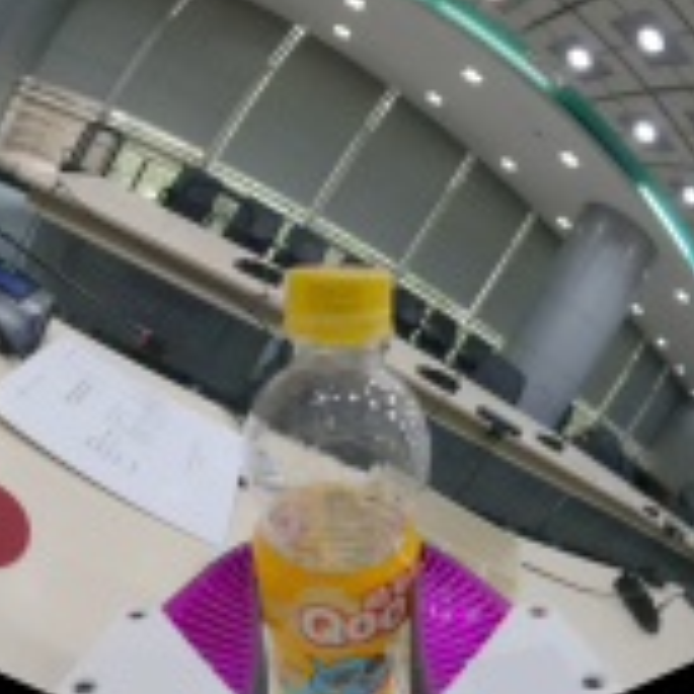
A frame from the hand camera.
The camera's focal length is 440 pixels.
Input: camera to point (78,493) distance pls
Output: It's about 33.6 centimeters away.
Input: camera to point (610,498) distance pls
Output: It's about 228.2 centimeters away.
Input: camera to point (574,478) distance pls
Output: It's about 214.6 centimeters away.
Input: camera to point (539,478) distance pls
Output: It's about 228.3 centimeters away.
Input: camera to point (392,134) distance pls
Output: It's about 504.4 centimeters away.
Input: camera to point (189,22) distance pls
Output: It's about 374.8 centimeters away.
